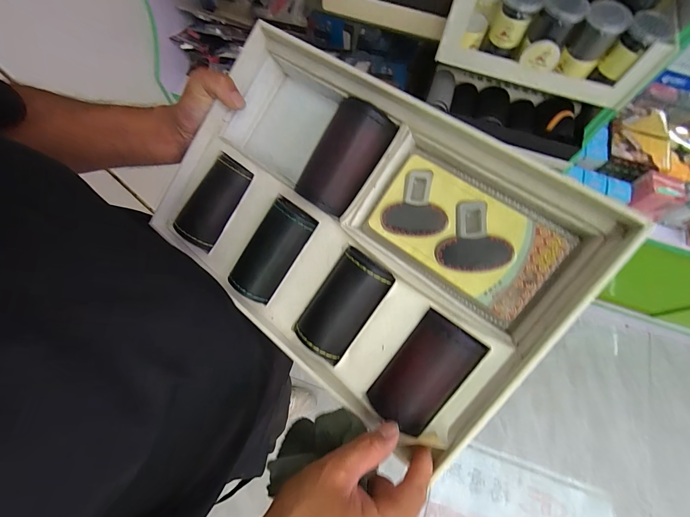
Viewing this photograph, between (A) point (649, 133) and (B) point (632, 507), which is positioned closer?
(A) point (649, 133)

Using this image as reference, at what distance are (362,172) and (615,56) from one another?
2.058ft

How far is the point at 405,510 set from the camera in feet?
0.707

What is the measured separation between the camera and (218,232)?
358mm

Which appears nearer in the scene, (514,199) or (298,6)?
(514,199)

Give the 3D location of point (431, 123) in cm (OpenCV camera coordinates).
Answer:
(7.8, -12.1, 27.8)

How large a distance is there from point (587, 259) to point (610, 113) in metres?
0.652

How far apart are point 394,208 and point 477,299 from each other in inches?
4.56

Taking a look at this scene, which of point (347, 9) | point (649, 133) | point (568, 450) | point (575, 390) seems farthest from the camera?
point (575, 390)

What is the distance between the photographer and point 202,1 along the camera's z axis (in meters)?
0.914

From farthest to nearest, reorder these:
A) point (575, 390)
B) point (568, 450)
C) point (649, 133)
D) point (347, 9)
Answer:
1. point (575, 390)
2. point (568, 450)
3. point (649, 133)
4. point (347, 9)

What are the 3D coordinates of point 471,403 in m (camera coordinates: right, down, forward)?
(0.109, 0.126, 0.267)

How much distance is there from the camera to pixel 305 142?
1.197 feet

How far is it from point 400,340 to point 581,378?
4.691 feet

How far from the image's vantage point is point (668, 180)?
2.669 feet

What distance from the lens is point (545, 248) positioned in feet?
0.858

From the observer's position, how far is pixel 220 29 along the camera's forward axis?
35.61 inches

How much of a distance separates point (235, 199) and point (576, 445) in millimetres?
1460

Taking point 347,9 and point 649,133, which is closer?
point 347,9

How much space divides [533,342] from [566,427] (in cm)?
128.6

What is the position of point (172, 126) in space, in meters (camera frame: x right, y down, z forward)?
(-0.202, -0.155, 0.362)

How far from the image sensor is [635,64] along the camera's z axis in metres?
0.557

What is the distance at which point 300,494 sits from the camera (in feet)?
0.714
